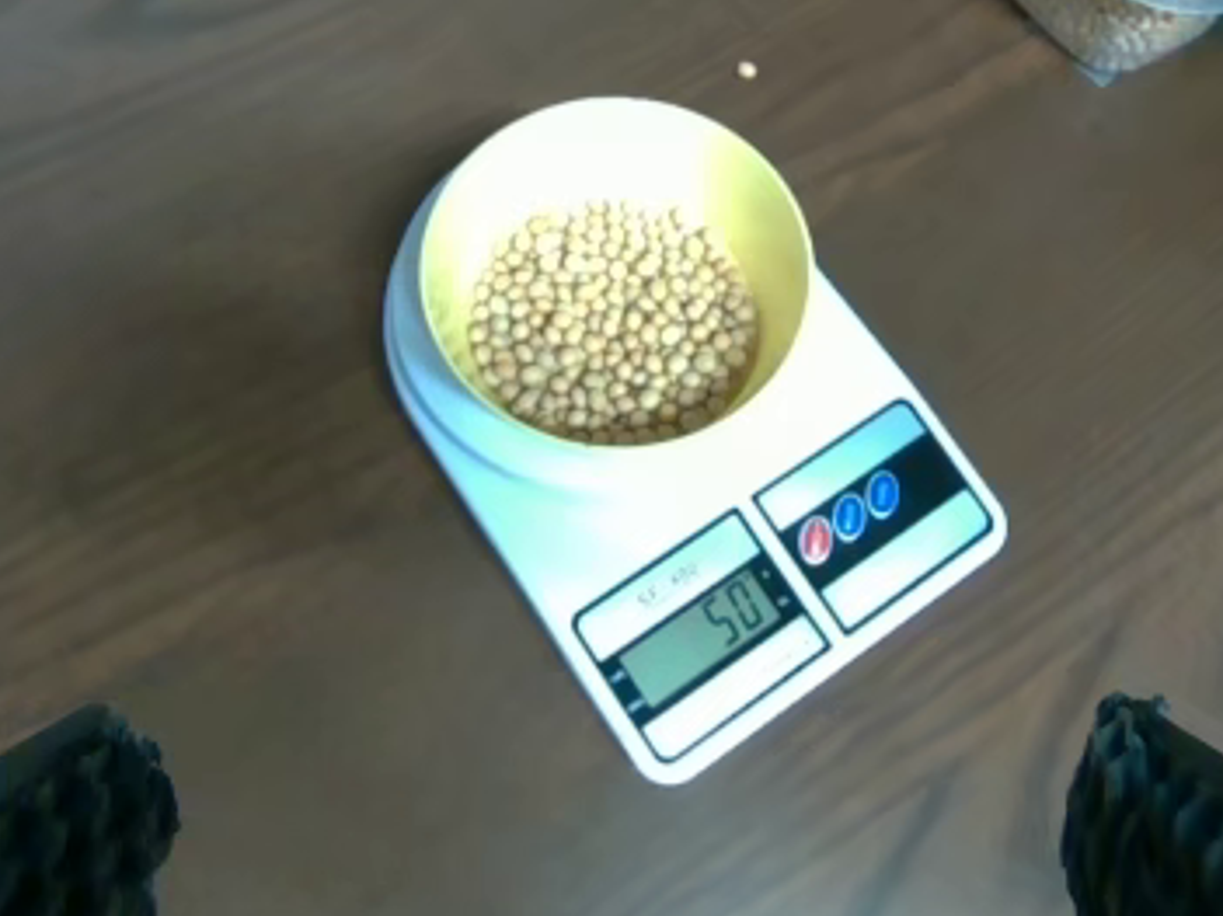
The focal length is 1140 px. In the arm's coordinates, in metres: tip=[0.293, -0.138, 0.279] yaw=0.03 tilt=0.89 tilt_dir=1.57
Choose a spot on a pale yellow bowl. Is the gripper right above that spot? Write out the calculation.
Pale yellow bowl: pixel (632, 151)
Spot straight below the gripper: (584, 869)
Gap right in the picture ≈ 0.010 m
Gap up in the picture ≈ 0.220 m
Picture right, in the arm's axes = (cos(yaw), sin(yaw)) = (cos(0.03), sin(0.03)) = (1.000, 0.030)
Picture up, in the arm's axes = (-sin(yaw), cos(yaw)) = (-0.030, 1.000)
Move = gap right × picture right + gap up × picture up = 0.010 × (1.000, 0.030) + 0.220 × (-0.030, 1.000) = (0.003, 0.220) m
Goal = tip + move = (0.293, -0.138) + (0.003, 0.220) = (0.296, 0.082) m
Length of the move = √(0.003² + 0.220²) = 0.220 m
Lined up (within 0.02 m)? 0.220 ≥ 0.02, so no
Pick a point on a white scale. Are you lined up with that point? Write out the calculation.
White scale: pixel (716, 583)
Spot straight below the gripper: (584, 869)
Gap right in the picture ≈ 0.041 m
Gap up in the picture ≈ 0.088 m
Picture right, in the arm's axes = (cos(yaw), sin(yaw)) = (cos(0.03), sin(0.03)) = (1.000, 0.030)
Picture up, in the arm's axes = (-sin(yaw), cos(yaw)) = (-0.030, 1.000)
Move = gap right × picture right + gap up × picture up = 0.041 × (1.000, 0.030) + 0.088 × (-0.030, 1.000) = (0.038, 0.089) m
Goal = tip + move = (0.293, -0.138) + (0.038, 0.089) = (0.331, -0.049) m
Length of the move = √(0.038² + 0.089²) = 0.097 m
Lined up (within 0.02 m)? 0.097 ≥ 0.02, so no
